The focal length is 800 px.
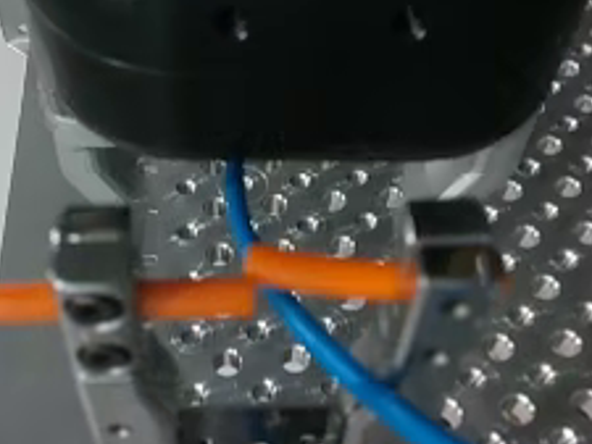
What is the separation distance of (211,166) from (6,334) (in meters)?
0.09

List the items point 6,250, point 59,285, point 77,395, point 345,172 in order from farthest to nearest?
point 345,172 > point 6,250 > point 77,395 > point 59,285

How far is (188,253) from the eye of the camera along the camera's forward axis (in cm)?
26.0

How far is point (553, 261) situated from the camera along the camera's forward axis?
26.8cm

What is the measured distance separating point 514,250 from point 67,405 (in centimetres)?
14.9

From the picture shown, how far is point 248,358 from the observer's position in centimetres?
23.7

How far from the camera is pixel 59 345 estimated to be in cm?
23.7

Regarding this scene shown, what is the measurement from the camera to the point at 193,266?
257mm

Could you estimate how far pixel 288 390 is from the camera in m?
0.23

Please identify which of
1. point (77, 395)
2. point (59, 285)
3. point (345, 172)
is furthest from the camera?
point (345, 172)

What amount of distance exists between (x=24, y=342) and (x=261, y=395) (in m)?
0.07

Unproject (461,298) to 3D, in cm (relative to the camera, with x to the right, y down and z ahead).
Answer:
(1.2, 0.5, 5.8)

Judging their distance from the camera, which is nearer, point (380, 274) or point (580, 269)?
point (380, 274)

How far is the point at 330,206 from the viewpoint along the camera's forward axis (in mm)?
276

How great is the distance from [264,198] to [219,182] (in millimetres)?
17

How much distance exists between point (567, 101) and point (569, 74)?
1.6 cm

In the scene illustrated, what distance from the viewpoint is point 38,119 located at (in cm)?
29.6

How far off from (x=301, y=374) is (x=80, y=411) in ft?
0.21

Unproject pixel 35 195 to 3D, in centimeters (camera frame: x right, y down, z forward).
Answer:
(-9.1, -0.9, 27.3)

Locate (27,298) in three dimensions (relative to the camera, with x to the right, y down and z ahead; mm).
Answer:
(-21, 6, 60)

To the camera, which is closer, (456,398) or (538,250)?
(456,398)

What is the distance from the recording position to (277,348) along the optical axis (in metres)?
0.24

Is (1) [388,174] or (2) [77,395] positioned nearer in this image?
(2) [77,395]
